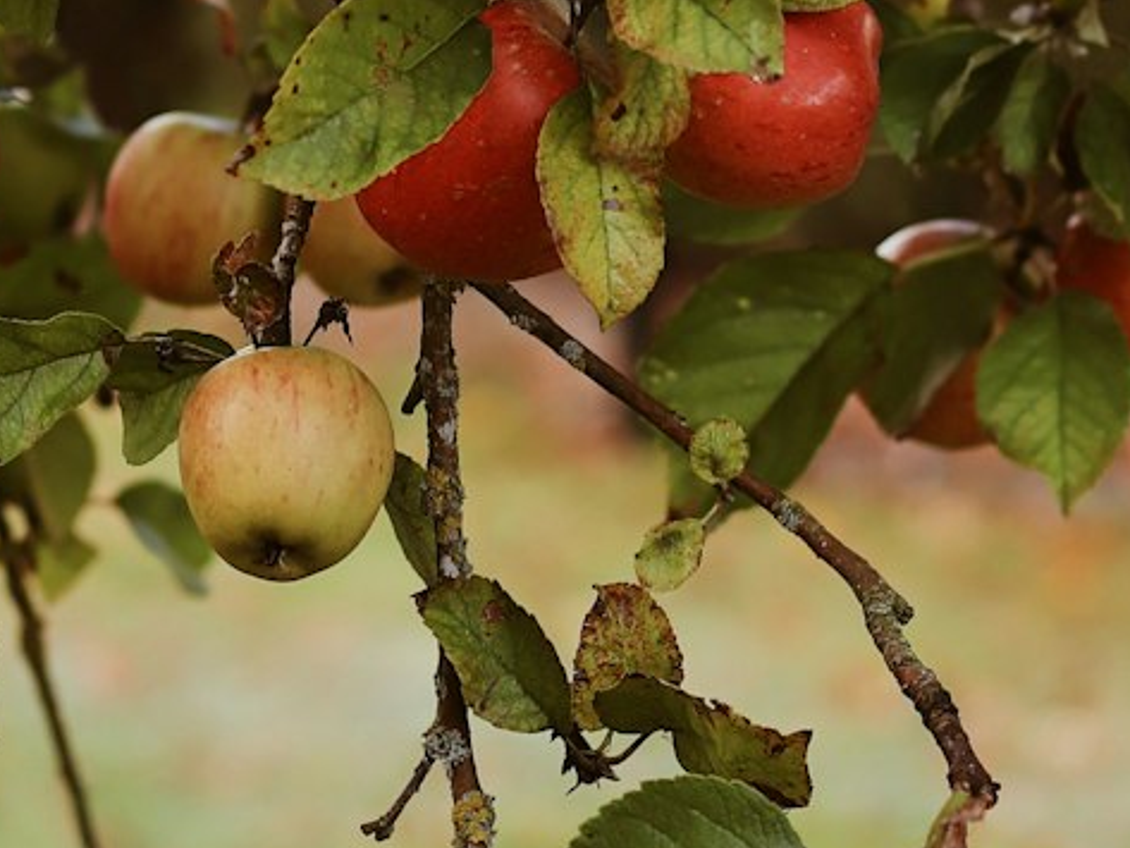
Input: The surface at (x=1097, y=180) from the apple at pixel (x=483, y=166), distance (meters)? No need to be exact.
Output: 0.3 m
Input: How far does the surface at (x=894, y=290) sit from the surface at (x=328, y=146)?
(1) 0.4 m
(2) 0.9 m
Output: 1
Input: Which would the camera see as farther away: the apple at pixel (x=483, y=166) or the surface at (x=1097, y=180)?
(1) the surface at (x=1097, y=180)
(2) the apple at pixel (x=483, y=166)
Output: 1
Input: What is the depth value of the surface at (x=894, y=290)?
(1) 1.5 m
(2) 2.1 m
(3) 2.9 m
(4) 4.1 m
Output: 1
Input: From where this photo was taken, how far away is the surface at (x=328, y=146)?
(1) 0.6 m
(2) 3.2 m
(3) 1.1 m
(4) 1.9 m
Output: 3
